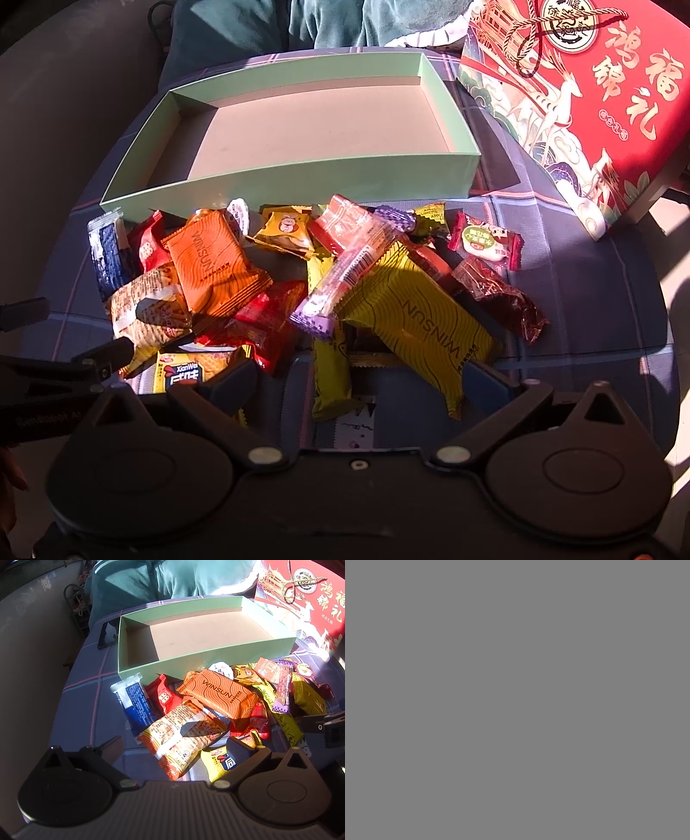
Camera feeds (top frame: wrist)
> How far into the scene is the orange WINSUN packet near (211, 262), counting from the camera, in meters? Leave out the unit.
0.229
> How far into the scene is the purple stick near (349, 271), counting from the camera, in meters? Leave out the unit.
0.215
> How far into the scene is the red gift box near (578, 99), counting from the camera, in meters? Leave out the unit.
0.227
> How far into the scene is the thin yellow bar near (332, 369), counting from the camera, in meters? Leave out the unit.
0.208
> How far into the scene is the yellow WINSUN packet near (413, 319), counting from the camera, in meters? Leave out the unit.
0.204
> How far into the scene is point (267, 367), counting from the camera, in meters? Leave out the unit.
0.221
